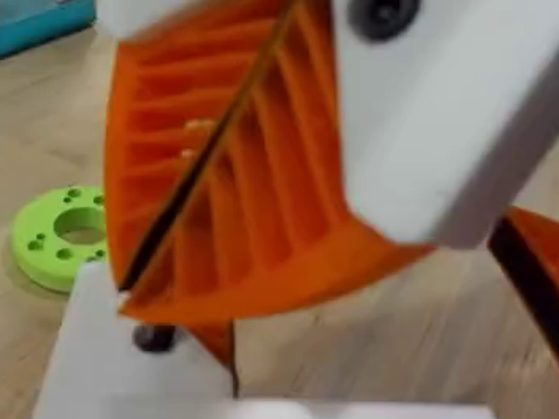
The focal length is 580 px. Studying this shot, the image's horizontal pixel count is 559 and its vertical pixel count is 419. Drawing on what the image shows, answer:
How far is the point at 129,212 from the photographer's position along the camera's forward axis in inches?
5.80

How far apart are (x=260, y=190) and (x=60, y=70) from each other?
20.35 inches

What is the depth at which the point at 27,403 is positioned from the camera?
29.2 cm

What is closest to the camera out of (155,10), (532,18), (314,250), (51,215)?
(532,18)

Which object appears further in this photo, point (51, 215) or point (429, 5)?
point (51, 215)

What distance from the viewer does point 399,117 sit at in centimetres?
9.4

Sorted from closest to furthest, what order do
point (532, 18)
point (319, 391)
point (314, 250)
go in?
point (532, 18) → point (314, 250) → point (319, 391)

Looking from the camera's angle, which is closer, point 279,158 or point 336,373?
point 279,158

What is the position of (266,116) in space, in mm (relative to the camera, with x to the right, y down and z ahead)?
(-3, -19, 119)

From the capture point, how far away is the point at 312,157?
0.366ft

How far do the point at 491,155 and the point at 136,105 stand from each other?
0.090 meters

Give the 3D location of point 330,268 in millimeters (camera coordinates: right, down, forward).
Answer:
(9, 11, 108)

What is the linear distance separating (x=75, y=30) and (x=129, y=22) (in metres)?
0.567

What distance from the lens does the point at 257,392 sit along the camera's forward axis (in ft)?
1.083

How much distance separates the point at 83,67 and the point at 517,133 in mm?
566

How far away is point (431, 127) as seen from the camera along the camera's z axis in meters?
0.091

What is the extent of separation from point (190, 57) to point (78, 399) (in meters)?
0.082

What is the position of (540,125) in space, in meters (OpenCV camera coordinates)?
(0.041, -0.013, 0.094)

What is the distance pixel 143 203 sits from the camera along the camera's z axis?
14.7cm

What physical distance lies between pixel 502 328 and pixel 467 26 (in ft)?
1.208

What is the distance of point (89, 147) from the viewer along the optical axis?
1.565ft

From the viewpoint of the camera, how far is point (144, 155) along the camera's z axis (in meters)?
0.147

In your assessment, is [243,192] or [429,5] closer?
[429,5]
